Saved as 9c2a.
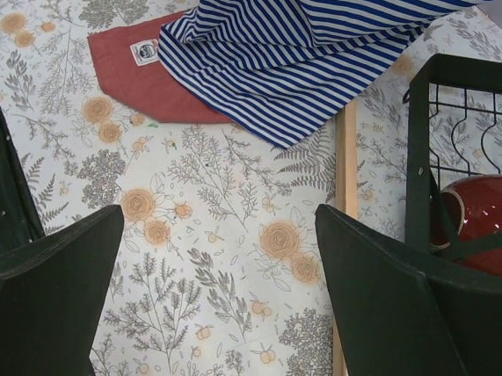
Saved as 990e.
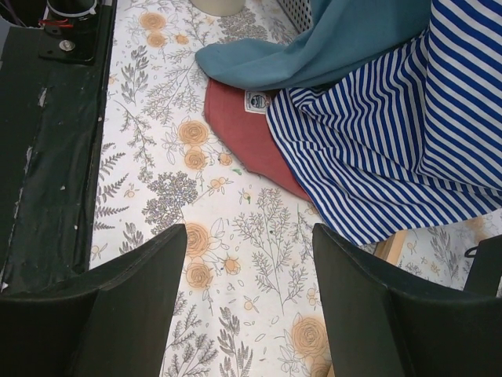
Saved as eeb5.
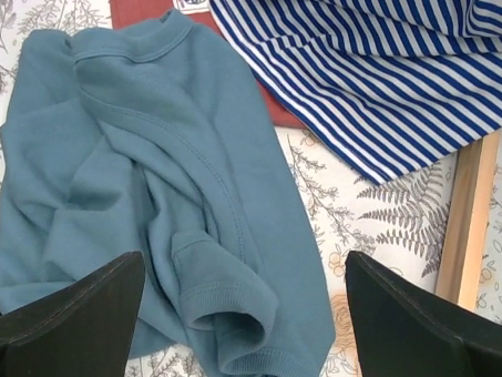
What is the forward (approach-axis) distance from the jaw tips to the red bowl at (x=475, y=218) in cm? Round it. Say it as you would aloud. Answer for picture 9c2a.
eight centimetres
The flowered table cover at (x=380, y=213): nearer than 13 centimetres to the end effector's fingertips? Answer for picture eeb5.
no
